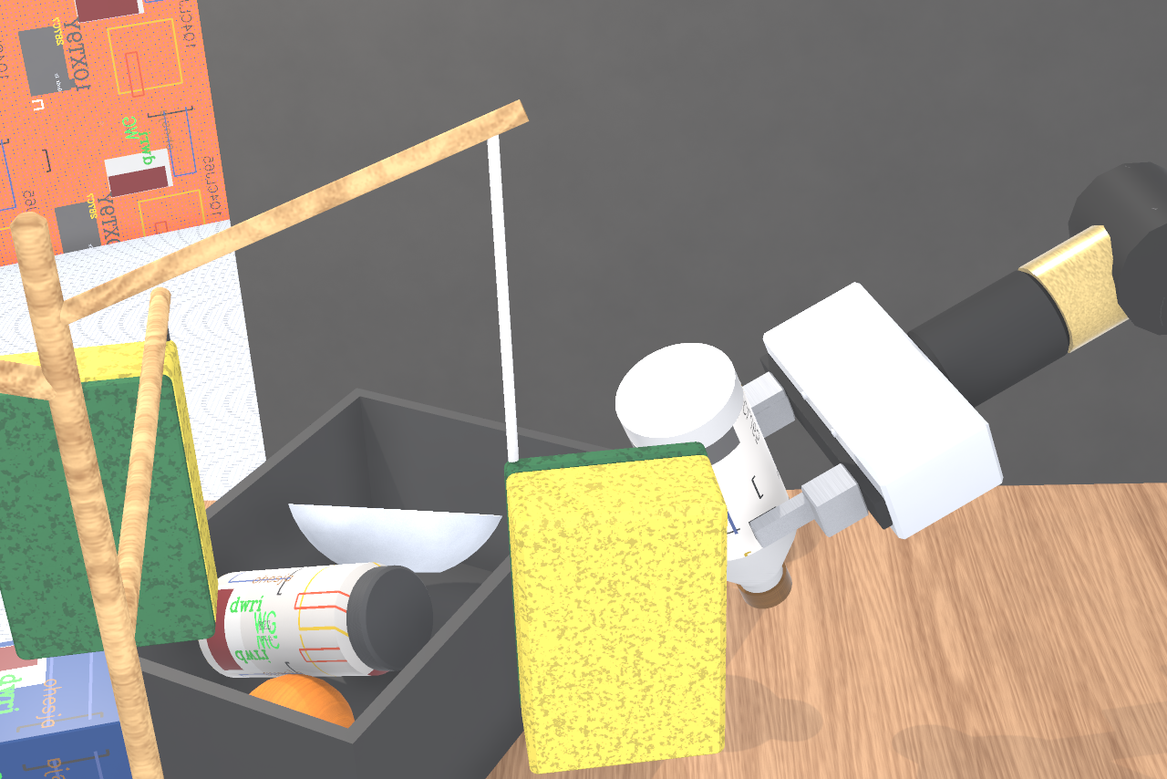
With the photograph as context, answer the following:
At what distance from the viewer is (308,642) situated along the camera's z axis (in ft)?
3.052

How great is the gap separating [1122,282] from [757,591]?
0.851 ft

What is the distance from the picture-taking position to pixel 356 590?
0.918 meters

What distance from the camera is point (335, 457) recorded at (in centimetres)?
111.3

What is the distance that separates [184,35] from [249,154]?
2216 millimetres

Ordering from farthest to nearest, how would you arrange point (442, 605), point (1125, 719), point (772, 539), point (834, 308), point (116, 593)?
1. point (442, 605)
2. point (1125, 719)
3. point (834, 308)
4. point (772, 539)
5. point (116, 593)

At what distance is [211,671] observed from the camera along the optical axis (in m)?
1.034

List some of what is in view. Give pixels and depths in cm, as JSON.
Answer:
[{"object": "jar", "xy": [319, 621], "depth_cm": 92.3}, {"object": "bottle", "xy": [734, 444], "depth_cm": 83.4}]

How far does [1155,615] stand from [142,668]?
0.637 m

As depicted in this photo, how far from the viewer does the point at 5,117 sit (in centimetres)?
337.8

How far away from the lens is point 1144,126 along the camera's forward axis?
1.360 metres

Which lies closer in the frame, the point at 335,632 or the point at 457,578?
the point at 335,632

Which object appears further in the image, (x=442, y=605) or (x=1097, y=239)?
(x=442, y=605)

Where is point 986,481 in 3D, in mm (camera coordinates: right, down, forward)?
(208, 47, 860)

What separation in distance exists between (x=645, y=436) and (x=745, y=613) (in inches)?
12.24

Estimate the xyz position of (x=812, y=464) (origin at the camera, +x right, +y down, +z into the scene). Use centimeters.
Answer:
(21.0, 6.9, 152.7)

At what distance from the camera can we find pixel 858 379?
2.906ft

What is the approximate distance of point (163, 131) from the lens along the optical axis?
3.534m
